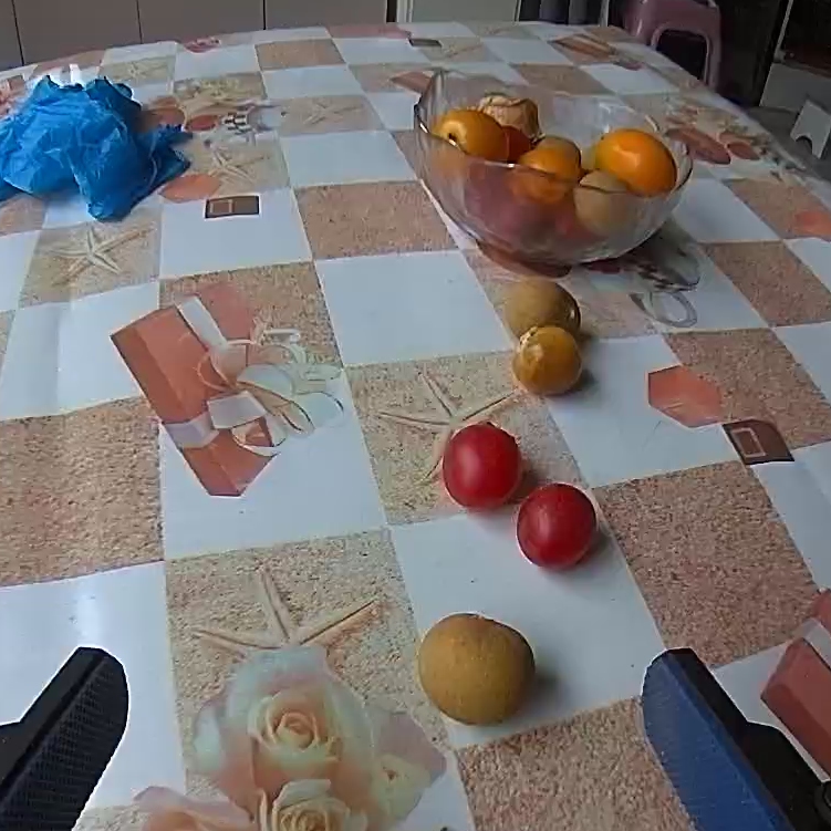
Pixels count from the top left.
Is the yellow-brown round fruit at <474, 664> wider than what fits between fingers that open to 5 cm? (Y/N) N
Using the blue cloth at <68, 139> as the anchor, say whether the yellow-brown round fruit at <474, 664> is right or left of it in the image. right
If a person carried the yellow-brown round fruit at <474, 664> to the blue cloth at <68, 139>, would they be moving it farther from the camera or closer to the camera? farther
